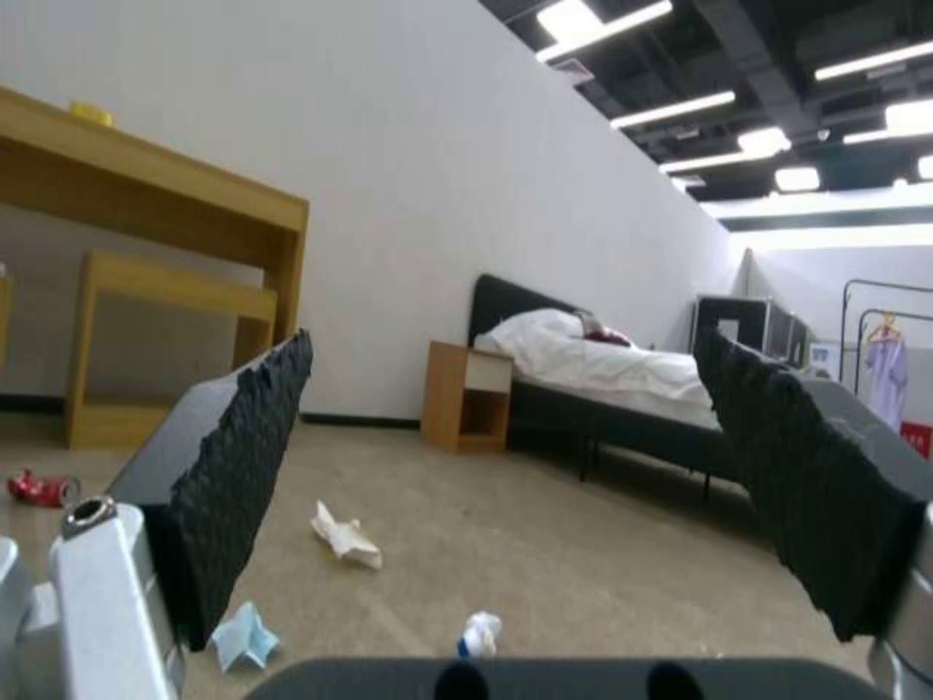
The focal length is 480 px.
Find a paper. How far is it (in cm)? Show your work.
Position in the image: (348, 541)
Endpoints: (332, 549), (359, 525)
Size in pixels = √((359 - 332)² + (549 - 525)²) = 36 px
Actual size ≈ 8.2 cm
Distance from the camera = focal length × actual size / size in pixels = 480 × 8.2 / 36 = 109.3 cm
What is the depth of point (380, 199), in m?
2.667
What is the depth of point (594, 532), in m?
1.706
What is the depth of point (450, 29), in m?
2.904
